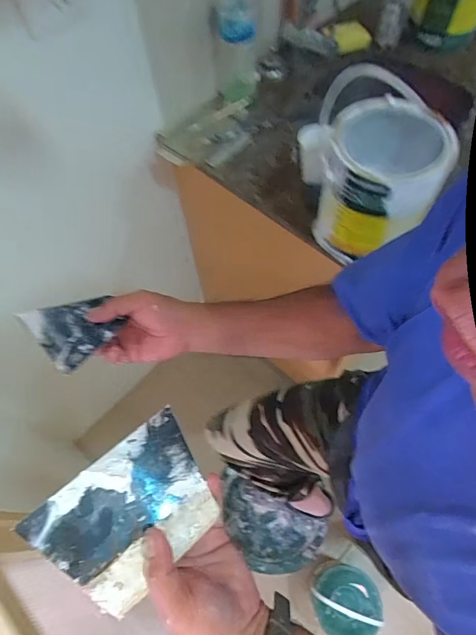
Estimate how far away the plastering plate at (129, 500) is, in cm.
31.8
